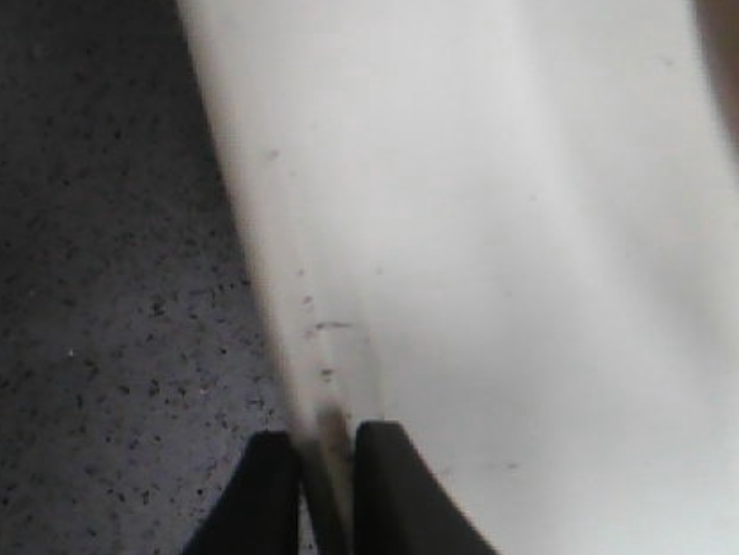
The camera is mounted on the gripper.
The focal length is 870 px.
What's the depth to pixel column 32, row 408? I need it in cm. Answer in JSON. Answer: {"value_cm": 26.5}
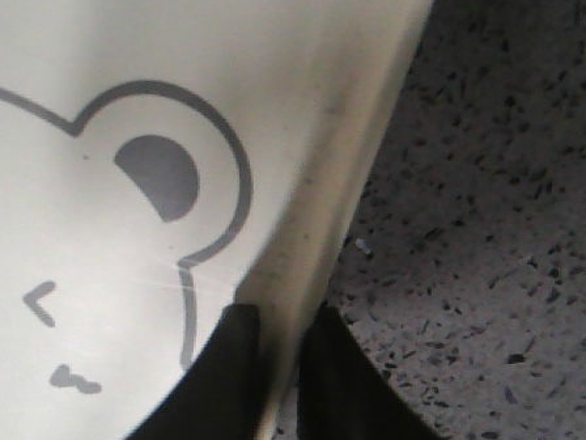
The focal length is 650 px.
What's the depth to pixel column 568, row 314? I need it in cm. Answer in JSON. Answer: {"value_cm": 12.5}
